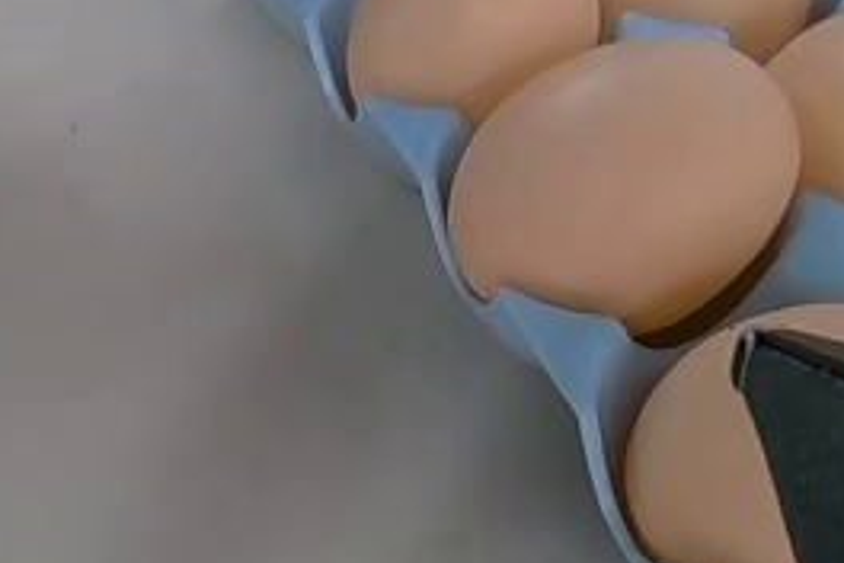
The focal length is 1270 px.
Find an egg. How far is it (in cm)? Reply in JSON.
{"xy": [628, 180], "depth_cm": 17.2}
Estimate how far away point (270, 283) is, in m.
0.23
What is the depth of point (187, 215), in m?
0.24
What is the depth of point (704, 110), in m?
0.18
